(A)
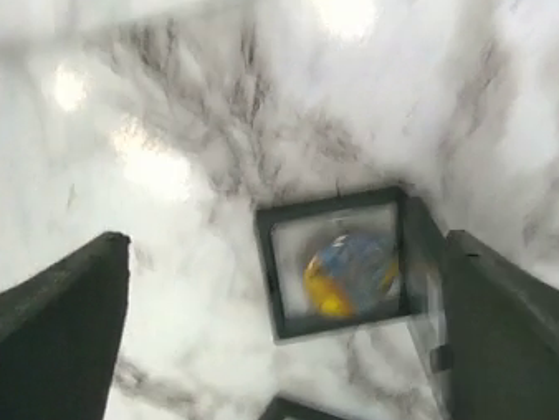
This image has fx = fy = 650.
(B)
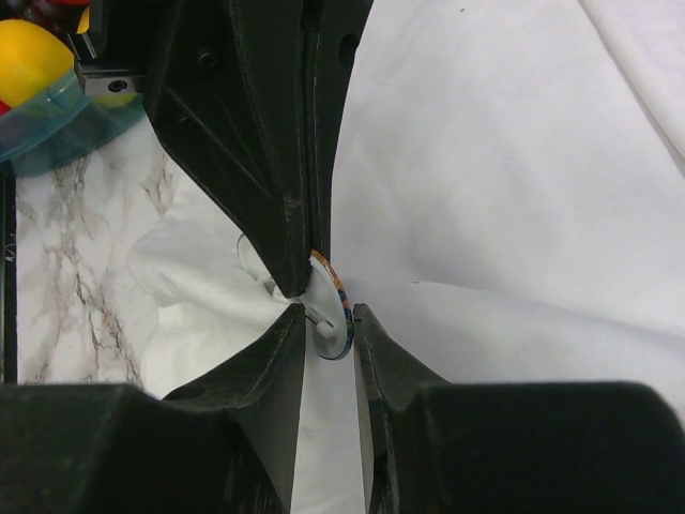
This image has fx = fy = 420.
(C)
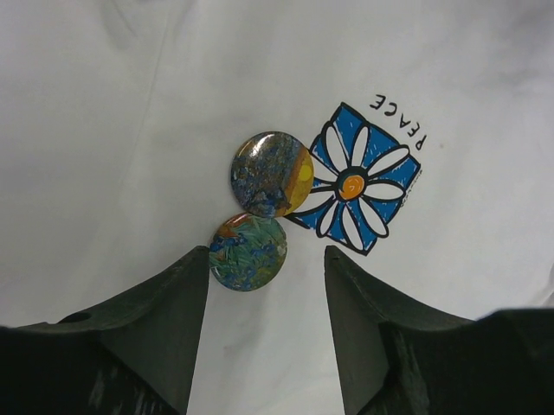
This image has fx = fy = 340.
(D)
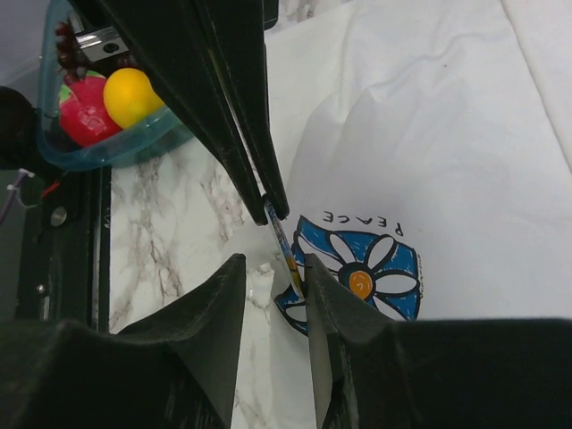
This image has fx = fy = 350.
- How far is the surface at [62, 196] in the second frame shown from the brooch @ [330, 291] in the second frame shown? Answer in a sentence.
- The segment joining the surface at [62, 196] in the second frame shown and the brooch @ [330, 291] in the second frame shown has a length of 36.6 cm.
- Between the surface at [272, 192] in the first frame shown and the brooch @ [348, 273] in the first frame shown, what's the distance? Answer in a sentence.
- The vector from the surface at [272, 192] in the first frame shown to the brooch @ [348, 273] in the first frame shown has a length of 5.4 cm.
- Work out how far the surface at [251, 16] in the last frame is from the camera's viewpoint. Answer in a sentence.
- The surface at [251, 16] in the last frame lies at roughly 9.8 cm from the camera.
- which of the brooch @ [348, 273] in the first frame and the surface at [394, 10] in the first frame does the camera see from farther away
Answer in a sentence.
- Of the brooch @ [348, 273] in the first frame and the surface at [394, 10] in the first frame, the one sitting further away is the brooch @ [348, 273] in the first frame.
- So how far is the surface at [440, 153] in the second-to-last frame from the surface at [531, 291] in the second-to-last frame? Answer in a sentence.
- Going straight from the surface at [440, 153] in the second-to-last frame to the surface at [531, 291] in the second-to-last frame covers 18.5 cm.
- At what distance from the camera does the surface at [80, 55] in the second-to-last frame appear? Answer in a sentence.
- The z-distance from the camera to the surface at [80, 55] in the second-to-last frame is 13.2 cm.
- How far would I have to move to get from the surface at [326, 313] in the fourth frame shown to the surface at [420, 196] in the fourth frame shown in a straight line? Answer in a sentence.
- The surface at [326, 313] in the fourth frame shown and the surface at [420, 196] in the fourth frame shown are 27.5 cm apart.
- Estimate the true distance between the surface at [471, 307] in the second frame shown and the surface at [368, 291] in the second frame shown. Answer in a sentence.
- The Euclidean distance from the surface at [471, 307] in the second frame shown to the surface at [368, 291] in the second frame shown measures 6.6 cm.
